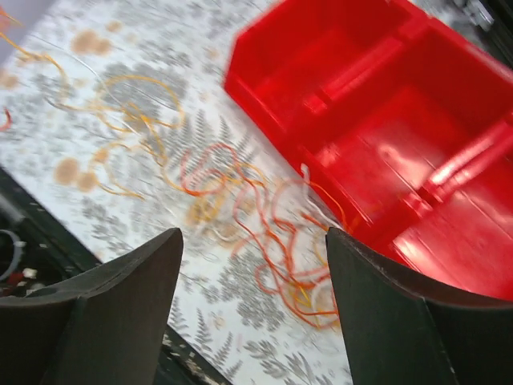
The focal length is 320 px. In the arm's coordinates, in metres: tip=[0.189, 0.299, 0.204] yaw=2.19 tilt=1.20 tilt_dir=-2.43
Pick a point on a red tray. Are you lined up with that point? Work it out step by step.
Red tray: at (369, 94)
Going straight down, the gripper lands at: (300, 270)
Offset right in the image ≈ 0.081 m
Offset up in the image ≈ 0.165 m
Image right, in the arm's axes = (cos(yaw), sin(yaw)) = (cos(2.19), sin(2.19)) = (-0.580, 0.814)
Image up, in the arm's axes = (-sin(yaw), cos(yaw)) = (-0.814, -0.580)
Move = offset right * image right + offset up * image up = 0.081 * (-0.580, 0.814) + 0.165 * (-0.814, -0.580) = (-0.181, -0.030) m
Target = tip + move = (0.189, 0.299) + (-0.181, -0.030) = (0.008, 0.269) m
Distance to move = sqrt((-0.181)^2 + (-0.030)^2) = 0.183 m
Lined up (within 0.02 m)? 0.183 >= 0.02, so no
